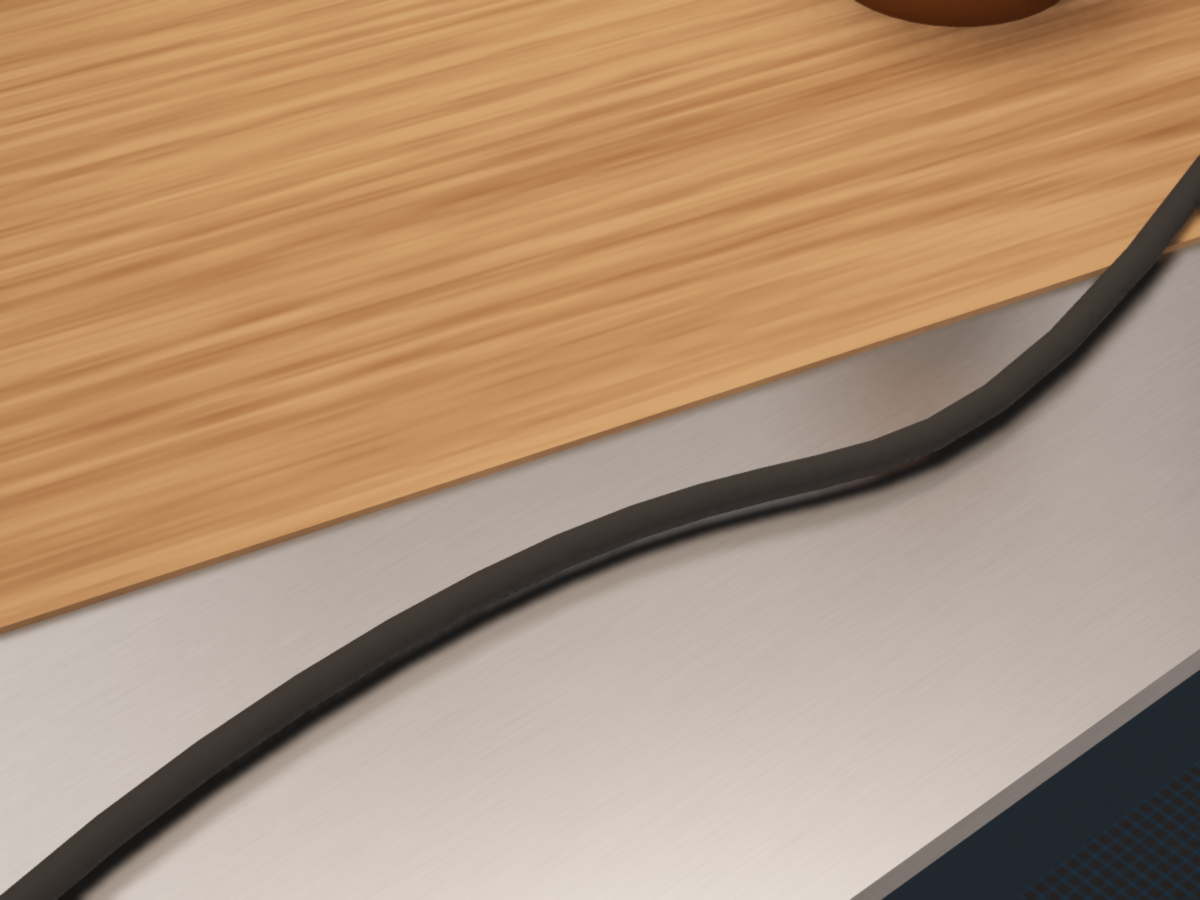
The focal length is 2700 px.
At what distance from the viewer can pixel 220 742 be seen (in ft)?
1.377

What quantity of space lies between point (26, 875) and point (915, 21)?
0.294 m

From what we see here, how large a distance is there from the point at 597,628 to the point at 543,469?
0.139 ft

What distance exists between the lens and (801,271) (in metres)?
0.524

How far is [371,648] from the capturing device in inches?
17.17

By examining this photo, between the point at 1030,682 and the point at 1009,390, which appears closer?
the point at 1030,682

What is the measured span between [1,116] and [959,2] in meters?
0.207

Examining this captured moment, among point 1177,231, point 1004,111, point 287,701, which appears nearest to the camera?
point 287,701

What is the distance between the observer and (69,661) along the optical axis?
444mm

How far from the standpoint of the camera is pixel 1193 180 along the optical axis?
535 millimetres

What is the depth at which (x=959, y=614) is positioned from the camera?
0.451m

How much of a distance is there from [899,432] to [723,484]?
3.4cm

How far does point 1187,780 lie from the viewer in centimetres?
146.6

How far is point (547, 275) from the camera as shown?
524 mm

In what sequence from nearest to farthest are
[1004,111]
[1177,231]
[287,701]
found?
[287,701], [1177,231], [1004,111]

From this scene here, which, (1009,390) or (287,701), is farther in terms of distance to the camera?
(1009,390)

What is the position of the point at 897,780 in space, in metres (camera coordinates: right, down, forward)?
(0.046, 0.052, 0.422)

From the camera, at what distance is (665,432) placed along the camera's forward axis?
19.23 inches

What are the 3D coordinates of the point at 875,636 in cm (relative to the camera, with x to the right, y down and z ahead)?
(4.6, 3.1, 44.7)

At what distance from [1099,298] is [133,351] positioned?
0.181m

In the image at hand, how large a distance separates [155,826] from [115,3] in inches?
9.83

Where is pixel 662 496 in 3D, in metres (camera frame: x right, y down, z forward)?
(0.011, 0.008, 0.464)

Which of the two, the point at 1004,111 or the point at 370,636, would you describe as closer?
the point at 370,636
